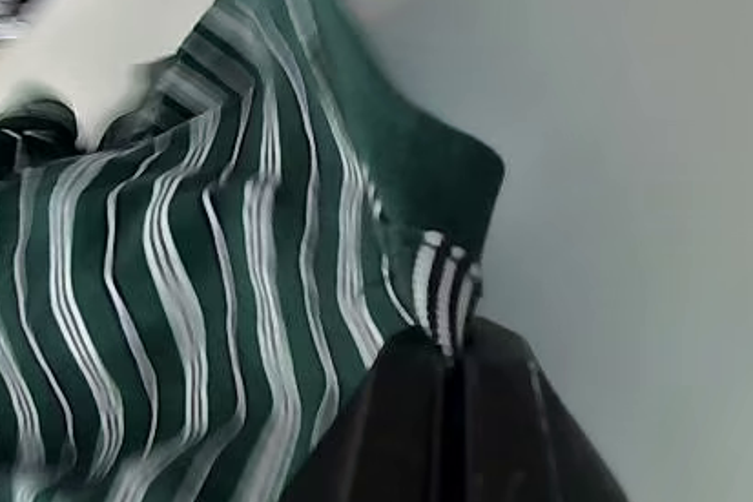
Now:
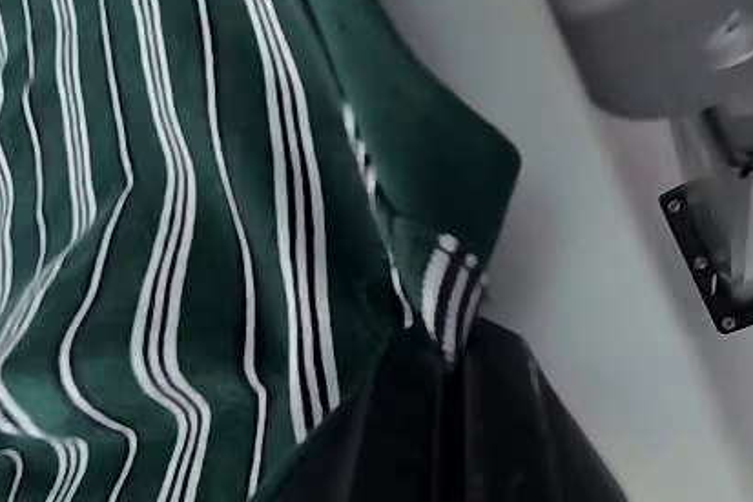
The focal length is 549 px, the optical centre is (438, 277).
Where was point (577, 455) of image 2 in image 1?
on the gripper
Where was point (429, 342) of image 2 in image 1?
on the gripper
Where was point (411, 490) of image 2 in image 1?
on the gripper
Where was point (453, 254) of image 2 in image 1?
on the gripper
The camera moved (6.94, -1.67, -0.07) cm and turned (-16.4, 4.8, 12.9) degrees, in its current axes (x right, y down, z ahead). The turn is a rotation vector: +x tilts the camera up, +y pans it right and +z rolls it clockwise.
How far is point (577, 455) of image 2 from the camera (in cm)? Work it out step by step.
Same point in image 1: it moves with the camera, so can't triangulate
Estimated depth: about 6.4 cm
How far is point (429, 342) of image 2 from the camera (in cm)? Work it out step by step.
Same point in image 1: it moves with the camera, so can't triangulate
Estimated depth: about 7.5 cm
